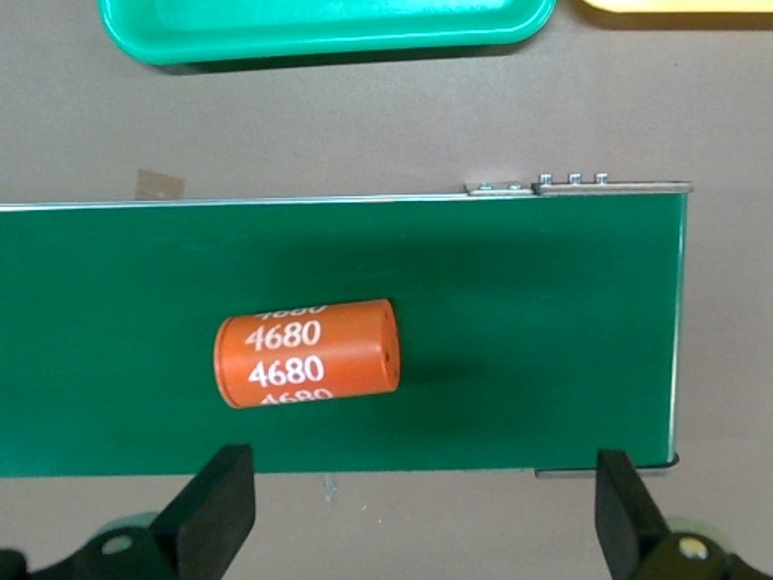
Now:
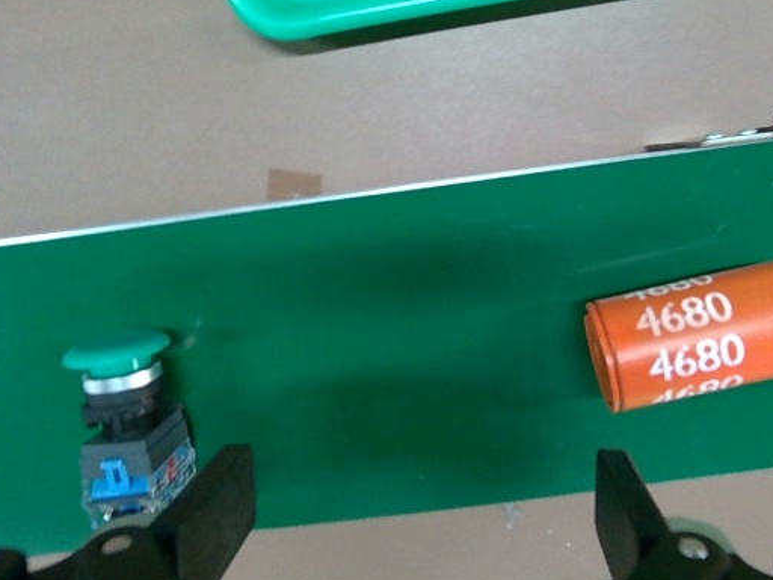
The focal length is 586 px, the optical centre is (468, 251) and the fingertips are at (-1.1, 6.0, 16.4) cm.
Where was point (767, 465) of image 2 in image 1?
[511, 466]
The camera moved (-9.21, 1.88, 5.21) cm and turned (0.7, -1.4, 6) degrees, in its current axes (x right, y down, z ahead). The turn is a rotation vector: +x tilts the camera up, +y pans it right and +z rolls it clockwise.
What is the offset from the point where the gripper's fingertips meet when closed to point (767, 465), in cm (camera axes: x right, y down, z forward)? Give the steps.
Same point in image 1: (511, 466)
Lens distortion: small
With the camera's turn undone = (511, 466) rotated by (-0.7, 1.4, -6) degrees = (548, 468)
Parallax in x = 548 - 767 = -219 px
Pixels from centre = 548 - 468 = 80 px
Depth = (focal length * move right - pixels from centre * move ahead) / parallax = (586 * (-9.21) - 80 * 5.21) / (-219) = (-5397.06 - 416.8) / (-219) = -5813.86 / (-219) = 26.5 cm
Right of the camera: about 13.6 cm
Down from the camera: about 9.8 cm
From the fingertips = (right, down, depth) - fingertips = (13.6, 9.8, 26.5) - (-1.1, 6.0, 16.4) = (14.7, 3.8, 10.1) cm
If I closed now, would that point be between the fingertips? no
